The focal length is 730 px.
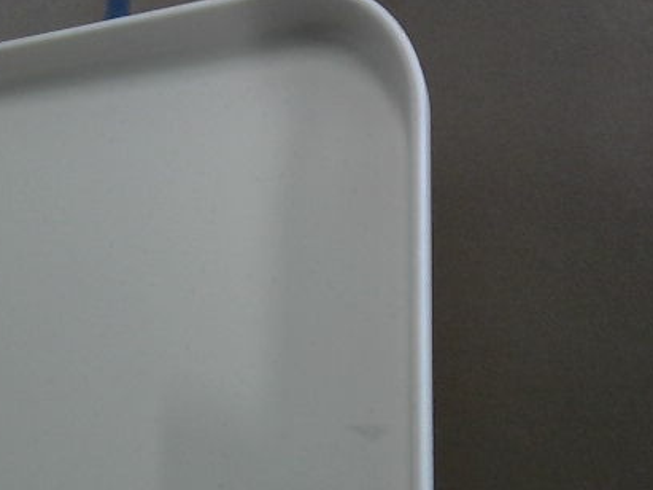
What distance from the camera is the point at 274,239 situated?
19.0cm

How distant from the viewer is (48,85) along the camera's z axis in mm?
221

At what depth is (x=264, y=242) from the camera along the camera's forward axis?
0.625ft

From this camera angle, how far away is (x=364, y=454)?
173mm

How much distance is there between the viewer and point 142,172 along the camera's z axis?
206mm

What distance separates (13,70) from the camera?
0.22 m

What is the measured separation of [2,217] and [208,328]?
0.08 metres

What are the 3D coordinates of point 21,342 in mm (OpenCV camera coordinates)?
(-86, 28, 212)

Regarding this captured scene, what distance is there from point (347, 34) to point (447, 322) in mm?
83

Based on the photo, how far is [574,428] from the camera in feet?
0.62

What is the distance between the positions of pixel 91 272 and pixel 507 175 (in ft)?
0.39

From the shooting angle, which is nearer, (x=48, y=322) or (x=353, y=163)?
(x=353, y=163)

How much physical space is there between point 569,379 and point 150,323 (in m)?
0.11

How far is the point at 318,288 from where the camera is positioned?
0.604ft

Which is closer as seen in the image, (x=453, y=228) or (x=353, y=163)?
(x=353, y=163)

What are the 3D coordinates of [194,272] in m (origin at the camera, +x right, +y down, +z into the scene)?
(-0.035, 0.007, 0.196)

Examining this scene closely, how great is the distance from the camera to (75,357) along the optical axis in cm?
20.5

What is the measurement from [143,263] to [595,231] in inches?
4.80

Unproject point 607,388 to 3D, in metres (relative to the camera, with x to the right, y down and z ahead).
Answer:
(0.073, 0.037, 0.188)

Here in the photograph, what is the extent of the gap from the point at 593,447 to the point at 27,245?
0.545 ft
